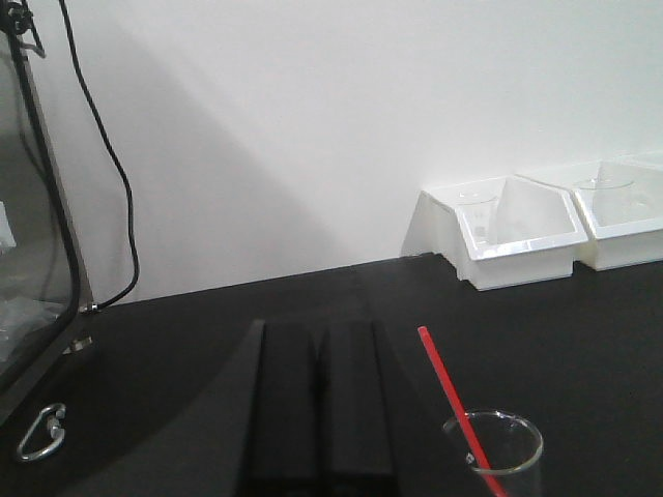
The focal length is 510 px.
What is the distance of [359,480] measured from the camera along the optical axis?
0.224 feet

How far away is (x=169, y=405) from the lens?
1.744 ft

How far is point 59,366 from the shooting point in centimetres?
65.7

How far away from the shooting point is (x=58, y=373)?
0.64m

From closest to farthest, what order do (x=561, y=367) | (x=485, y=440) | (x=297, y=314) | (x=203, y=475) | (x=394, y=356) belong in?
(x=203, y=475) → (x=394, y=356) → (x=485, y=440) → (x=561, y=367) → (x=297, y=314)

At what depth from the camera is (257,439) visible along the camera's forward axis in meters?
0.08

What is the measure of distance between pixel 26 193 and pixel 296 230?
40.1cm

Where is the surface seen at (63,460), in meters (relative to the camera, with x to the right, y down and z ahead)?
(-0.231, 0.212, 0.464)

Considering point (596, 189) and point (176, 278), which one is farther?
point (176, 278)

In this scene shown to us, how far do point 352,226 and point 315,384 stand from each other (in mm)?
786

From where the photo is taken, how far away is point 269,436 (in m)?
0.08

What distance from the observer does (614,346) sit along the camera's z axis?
0.51 meters

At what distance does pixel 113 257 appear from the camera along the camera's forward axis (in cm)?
85.7

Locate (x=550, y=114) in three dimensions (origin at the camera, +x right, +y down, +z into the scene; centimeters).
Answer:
(38.2, -18.4, 85.5)

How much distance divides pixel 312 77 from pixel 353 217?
0.24m

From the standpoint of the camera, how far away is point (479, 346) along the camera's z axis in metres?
0.55

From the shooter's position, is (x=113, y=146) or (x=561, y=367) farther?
(x=113, y=146)

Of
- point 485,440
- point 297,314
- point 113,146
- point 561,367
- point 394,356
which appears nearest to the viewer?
point 394,356

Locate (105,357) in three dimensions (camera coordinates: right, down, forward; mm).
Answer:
(-283, 174, 676)

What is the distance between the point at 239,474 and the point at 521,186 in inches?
32.18

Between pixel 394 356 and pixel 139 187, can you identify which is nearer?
pixel 394 356

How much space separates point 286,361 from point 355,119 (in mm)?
767

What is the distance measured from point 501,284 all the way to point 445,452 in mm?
659
